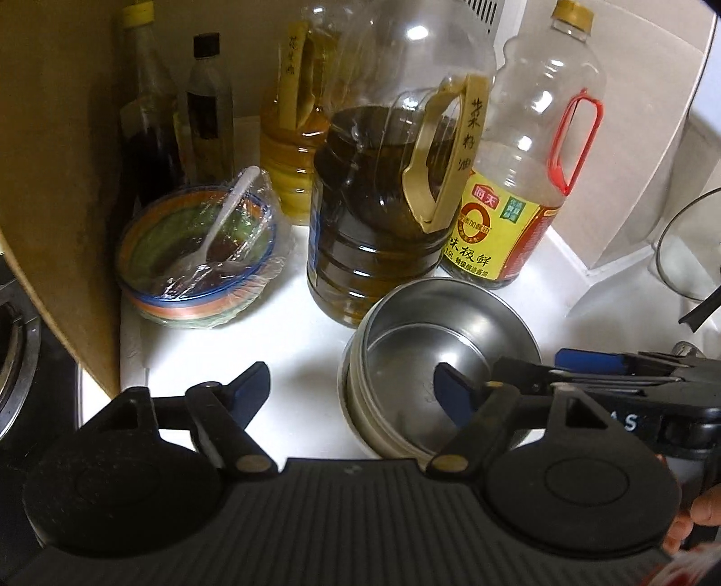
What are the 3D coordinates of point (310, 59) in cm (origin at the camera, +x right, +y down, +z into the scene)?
(-3.5, -18.9, 23.3)

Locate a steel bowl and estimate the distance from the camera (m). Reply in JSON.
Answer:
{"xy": [450, 325], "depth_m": 0.222}

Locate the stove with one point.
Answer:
[14, 343]

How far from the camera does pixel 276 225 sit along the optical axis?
0.268 m

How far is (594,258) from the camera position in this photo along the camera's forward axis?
0.290m

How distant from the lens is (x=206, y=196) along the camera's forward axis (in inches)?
11.35

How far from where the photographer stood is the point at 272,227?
265 millimetres

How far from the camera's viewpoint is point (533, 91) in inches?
7.77

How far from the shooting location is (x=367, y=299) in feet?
0.831

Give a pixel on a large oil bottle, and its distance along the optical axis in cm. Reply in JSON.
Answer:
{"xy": [383, 203], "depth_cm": 19.9}

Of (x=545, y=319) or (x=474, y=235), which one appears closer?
(x=474, y=235)

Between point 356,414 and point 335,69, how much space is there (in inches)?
7.52

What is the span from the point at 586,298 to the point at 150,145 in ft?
1.630

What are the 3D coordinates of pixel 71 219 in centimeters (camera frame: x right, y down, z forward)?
(-17.7, -4.2, 15.5)

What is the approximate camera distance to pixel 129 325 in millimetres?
244

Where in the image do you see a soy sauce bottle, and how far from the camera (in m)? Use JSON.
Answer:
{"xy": [518, 203], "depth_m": 0.248}

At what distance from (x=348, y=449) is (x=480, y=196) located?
0.229 meters

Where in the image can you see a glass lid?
(685, 252)

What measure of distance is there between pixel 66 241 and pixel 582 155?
0.381 meters

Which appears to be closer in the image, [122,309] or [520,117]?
[520,117]

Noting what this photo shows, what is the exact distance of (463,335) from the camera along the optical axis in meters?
0.221

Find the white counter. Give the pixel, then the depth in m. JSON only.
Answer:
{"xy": [306, 352], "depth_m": 0.269}

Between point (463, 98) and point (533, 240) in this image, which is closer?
point (463, 98)
